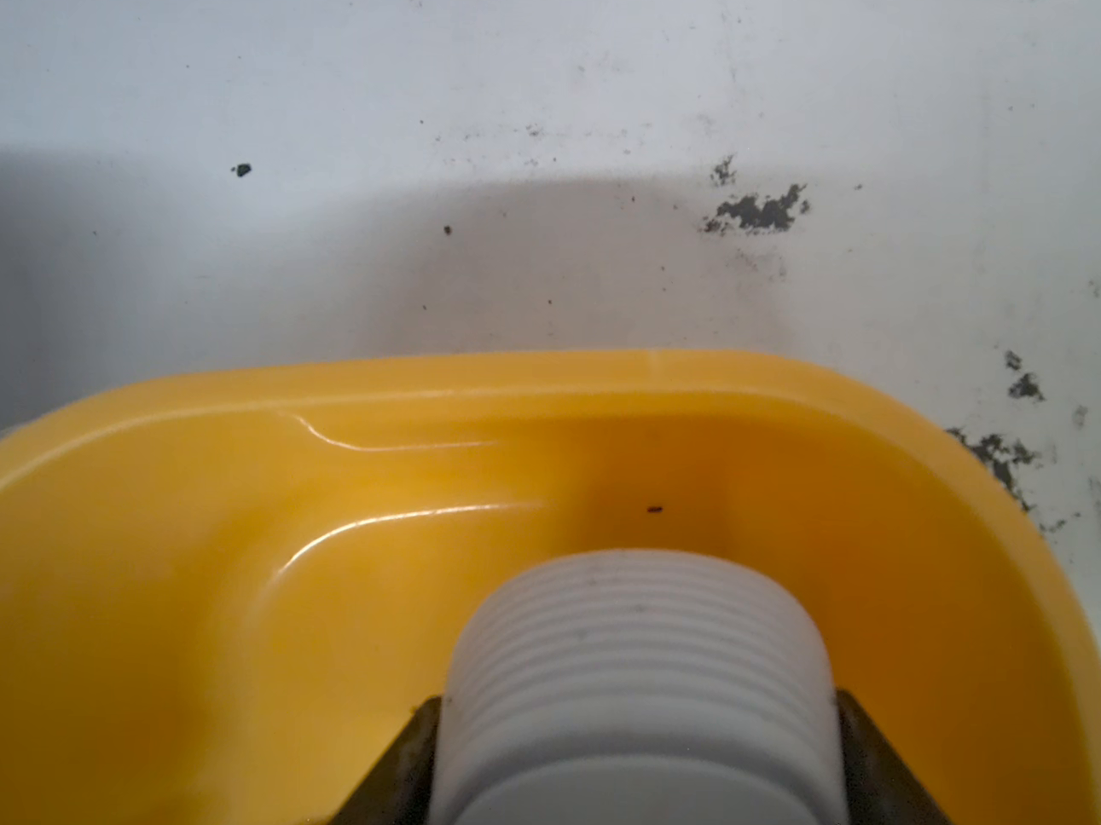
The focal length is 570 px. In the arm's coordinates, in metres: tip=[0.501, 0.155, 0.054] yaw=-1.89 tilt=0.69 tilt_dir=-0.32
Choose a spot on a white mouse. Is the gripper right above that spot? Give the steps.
White mouse: pixel (637, 671)
Going straight down, the gripper lands at: (639, 723)
Error right in the picture ~ 0.000 m
Error up in the picture ~ 0.014 m
Picture right, in the arm's axes = (cos(yaw), sin(yaw)) = (cos(-1.89), sin(-1.89)) = (-0.314, -0.949)
Picture up, in the arm's axes = (-sin(yaw), cos(yaw)) = (0.949, -0.314)
Move = error right * picture right + error up * picture up = 0.000 * (-0.314, -0.949) + 0.014 * (0.949, -0.314) = (0.013, -0.004) m
New position = tip + move = (0.501, 0.155) + (0.013, -0.004) = (0.514, 0.151) m
Distance to move = sqrt(0.013**2 + (-0.004)**2) = 0.014 m
Lined up (within 0.02 m)? 0.014 < 0.02, so yes
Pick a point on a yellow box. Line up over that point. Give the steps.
Yellow box: pixel (355, 387)
Going straight down, the gripper lands at: (639, 723)
Error right in the picture ~ -0.038 m
Error up in the picture ~ 0.046 m
Picture right, in the arm's axes = (cos(yaw), sin(yaw)) = (cos(-1.89), sin(-1.89)) = (-0.314, -0.949)
Picture up, in the arm's axes = (-sin(yaw), cos(yaw)) = (0.949, -0.314)
Move = error right * picture right + error up * picture up = -0.038 * (-0.314, -0.949) + 0.046 * (0.949, -0.314) = (0.056, 0.022) m
New position = tip + move = (0.501, 0.155) + (0.056, 0.022) = (0.557, 0.177) m
Distance to move = sqrt(0.056**2 + 0.022**2) = 0.060 m
Lined up to begin with (within 0.02 m)? 0.060 >= 0.02, so no
